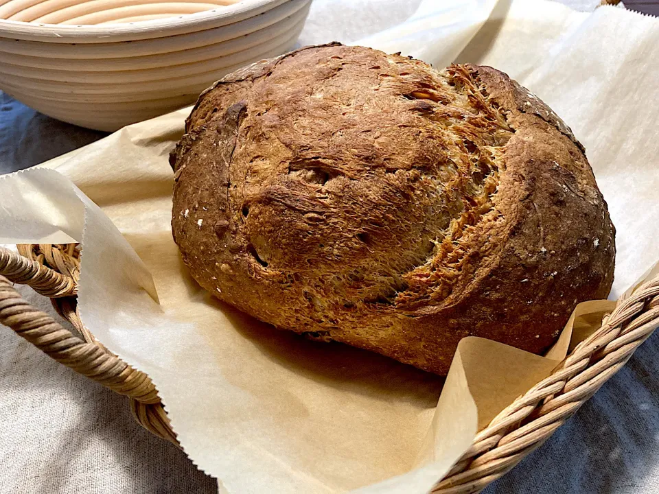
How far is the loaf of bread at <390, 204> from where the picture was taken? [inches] 16
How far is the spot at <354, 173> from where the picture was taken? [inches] 16
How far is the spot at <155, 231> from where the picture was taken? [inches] 20
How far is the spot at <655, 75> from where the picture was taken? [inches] 21
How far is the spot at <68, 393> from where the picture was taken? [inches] 18
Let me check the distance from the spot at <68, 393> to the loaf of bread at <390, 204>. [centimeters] 22
